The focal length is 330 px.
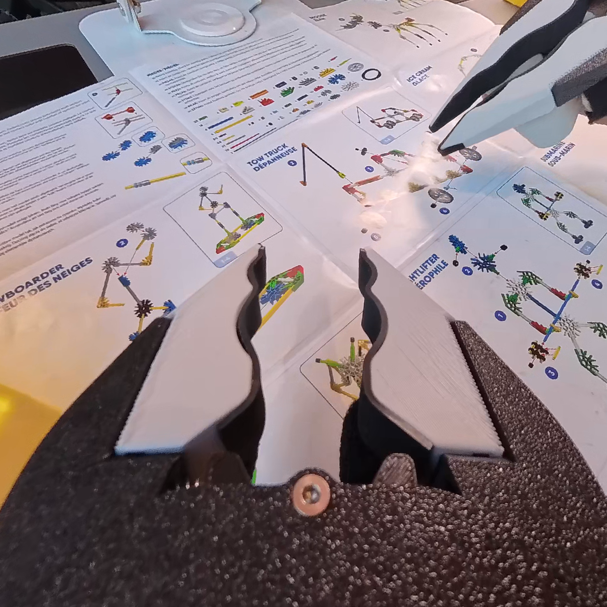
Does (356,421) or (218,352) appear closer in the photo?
(218,352)

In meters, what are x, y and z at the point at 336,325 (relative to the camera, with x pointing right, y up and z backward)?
(0.020, -0.012, -0.188)

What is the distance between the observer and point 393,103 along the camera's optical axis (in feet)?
0.931

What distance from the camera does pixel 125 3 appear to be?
0.288 metres

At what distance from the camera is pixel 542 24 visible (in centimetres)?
18.0

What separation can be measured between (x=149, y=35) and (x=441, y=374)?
16.21 inches

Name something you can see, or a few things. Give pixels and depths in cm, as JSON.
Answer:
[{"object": "unfolded instruction sheet", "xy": [307, 130], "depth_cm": 26.3}]

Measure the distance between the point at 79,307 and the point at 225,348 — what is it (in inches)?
5.77

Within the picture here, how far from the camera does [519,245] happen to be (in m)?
0.216

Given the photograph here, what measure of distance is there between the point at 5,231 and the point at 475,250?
0.299 m

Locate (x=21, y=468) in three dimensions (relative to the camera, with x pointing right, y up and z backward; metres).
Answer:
(-0.101, -0.059, -0.128)

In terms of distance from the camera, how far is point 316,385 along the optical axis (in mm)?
173

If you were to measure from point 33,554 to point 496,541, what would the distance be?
0.067 meters

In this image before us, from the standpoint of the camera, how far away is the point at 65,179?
23.1cm

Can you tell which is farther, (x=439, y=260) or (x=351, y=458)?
(x=439, y=260)

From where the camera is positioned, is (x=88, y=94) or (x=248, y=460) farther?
(x=88, y=94)

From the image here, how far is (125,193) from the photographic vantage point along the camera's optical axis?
22.8 cm

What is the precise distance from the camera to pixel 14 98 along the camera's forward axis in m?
0.270
